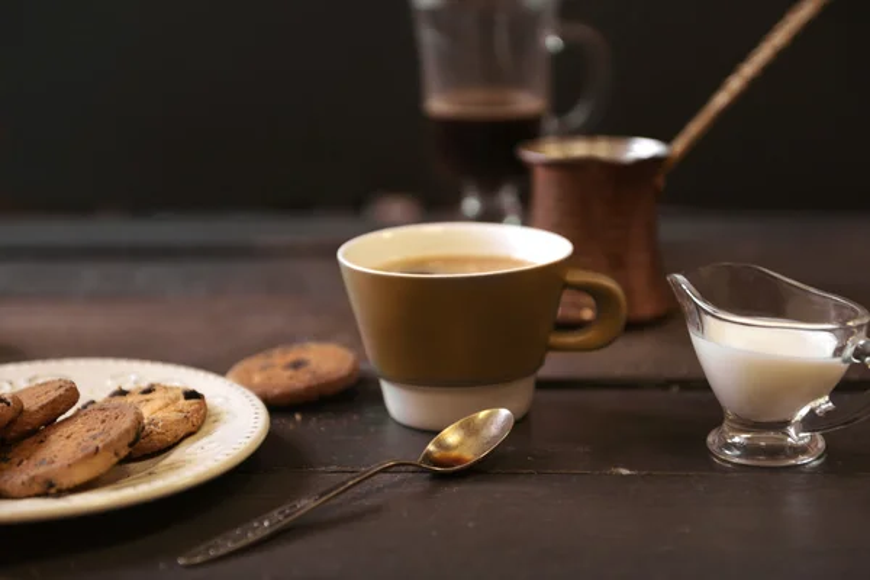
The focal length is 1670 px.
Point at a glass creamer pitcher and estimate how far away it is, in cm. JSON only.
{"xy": [772, 360], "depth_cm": 55.4}
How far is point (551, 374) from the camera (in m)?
0.67
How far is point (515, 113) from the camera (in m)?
0.85
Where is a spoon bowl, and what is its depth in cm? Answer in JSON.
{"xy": [467, 441], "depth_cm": 57.4}
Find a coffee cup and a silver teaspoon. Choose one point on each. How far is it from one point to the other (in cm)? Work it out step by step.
Coffee cup: at (466, 315), depth ≈ 58.3 cm
Silver teaspoon: at (434, 458), depth ≈ 56.8 cm
Gap in the image plane ≈ 5.0 cm
Depth gap = 58.3 - 56.8 = 1.5 cm
Straight-line distance = √(gap in the image plane² + depth gap²) = √(5.0² + 1.5²) = 5.2 cm
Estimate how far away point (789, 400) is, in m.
0.56
